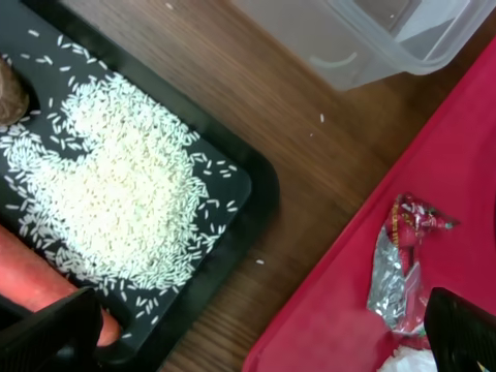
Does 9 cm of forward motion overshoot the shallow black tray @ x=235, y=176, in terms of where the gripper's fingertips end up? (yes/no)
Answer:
no
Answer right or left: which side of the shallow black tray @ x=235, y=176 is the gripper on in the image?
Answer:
right
